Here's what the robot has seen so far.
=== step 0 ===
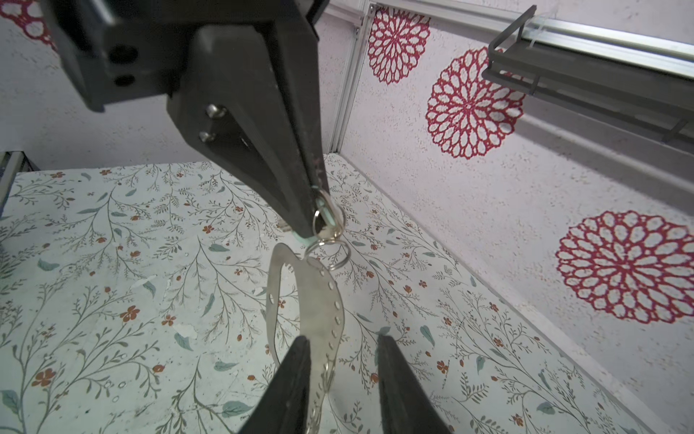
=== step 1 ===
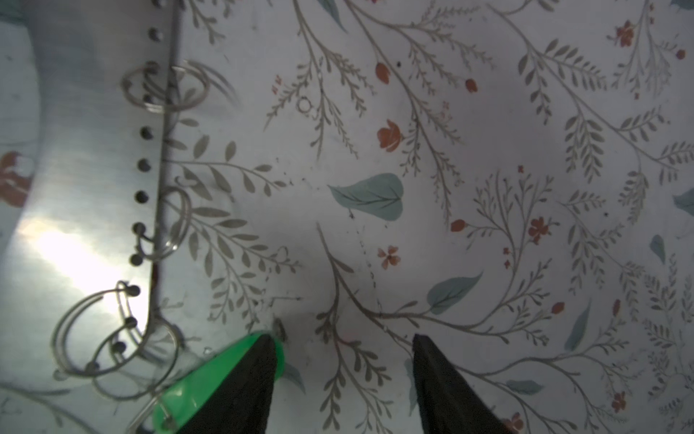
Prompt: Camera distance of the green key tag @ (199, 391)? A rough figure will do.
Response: I'd say 9cm.

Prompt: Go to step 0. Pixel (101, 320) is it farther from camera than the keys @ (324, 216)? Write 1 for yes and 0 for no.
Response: 1

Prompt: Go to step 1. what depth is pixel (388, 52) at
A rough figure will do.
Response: 10cm.

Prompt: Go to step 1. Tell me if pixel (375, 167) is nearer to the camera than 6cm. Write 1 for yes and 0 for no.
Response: 0

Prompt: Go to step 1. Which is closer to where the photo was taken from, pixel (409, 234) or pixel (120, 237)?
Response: Pretty sure it's pixel (120, 237).

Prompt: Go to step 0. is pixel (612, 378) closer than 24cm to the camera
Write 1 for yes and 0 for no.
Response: 0

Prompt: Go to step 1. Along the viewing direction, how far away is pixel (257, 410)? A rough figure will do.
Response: I'd say 8cm.

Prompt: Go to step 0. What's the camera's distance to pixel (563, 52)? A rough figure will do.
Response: It's roughly 38cm from the lens.

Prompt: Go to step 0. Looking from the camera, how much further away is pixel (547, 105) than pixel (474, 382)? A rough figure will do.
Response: My estimate is 8cm.

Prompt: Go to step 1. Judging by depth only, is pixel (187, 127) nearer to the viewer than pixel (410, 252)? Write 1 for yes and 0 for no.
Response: 1

